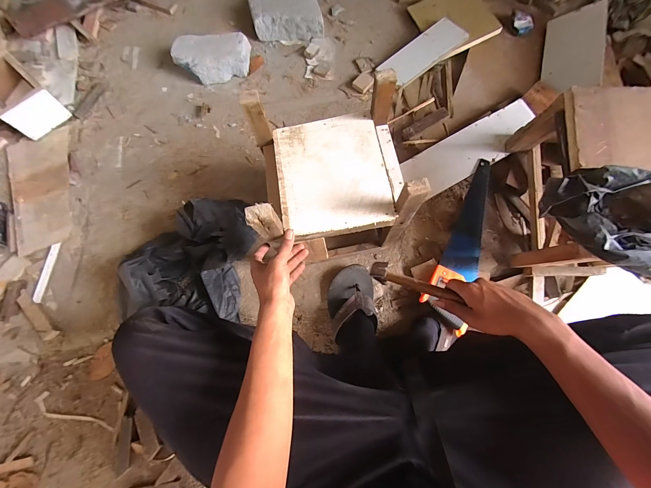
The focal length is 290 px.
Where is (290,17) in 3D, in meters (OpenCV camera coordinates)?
(-0.104, -0.674, 0.856)

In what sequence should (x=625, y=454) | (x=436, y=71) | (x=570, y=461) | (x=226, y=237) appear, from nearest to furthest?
(x=625, y=454), (x=570, y=461), (x=226, y=237), (x=436, y=71)

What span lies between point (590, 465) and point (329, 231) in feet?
1.534

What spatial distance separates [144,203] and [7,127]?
44.2 centimetres

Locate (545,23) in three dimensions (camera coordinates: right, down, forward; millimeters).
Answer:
(670, -670, 876)

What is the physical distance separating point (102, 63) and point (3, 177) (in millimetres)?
436

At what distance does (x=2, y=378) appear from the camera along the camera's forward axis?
0.697 m

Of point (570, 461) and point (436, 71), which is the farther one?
point (436, 71)

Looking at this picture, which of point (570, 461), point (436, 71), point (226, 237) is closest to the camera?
point (570, 461)

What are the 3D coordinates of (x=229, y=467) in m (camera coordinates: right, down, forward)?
(-0.101, 0.237, 0.305)

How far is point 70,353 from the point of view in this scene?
693 millimetres

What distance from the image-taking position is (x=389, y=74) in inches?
17.56

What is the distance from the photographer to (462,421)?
0.518 m

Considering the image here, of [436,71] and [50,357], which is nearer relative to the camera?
[50,357]

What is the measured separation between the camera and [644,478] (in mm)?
283

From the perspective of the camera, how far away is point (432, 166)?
75.3 cm

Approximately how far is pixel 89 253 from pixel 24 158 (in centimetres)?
36.5

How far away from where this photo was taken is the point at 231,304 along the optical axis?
27.35 inches

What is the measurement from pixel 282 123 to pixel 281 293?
0.597 meters

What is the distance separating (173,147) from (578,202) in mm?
941

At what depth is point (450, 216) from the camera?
748 mm

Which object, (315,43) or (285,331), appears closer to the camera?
(285,331)

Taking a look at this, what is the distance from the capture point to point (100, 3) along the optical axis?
919 mm
